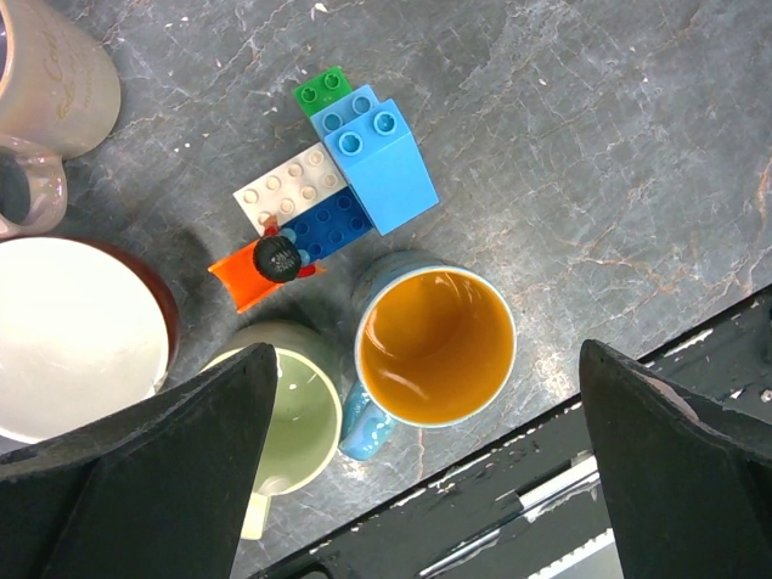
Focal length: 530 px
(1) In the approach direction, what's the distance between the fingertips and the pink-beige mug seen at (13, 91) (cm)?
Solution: 12.8 cm.
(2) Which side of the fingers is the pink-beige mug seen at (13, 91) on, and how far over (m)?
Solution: 0.177 m left.
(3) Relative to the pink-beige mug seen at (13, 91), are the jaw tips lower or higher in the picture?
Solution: Lower.
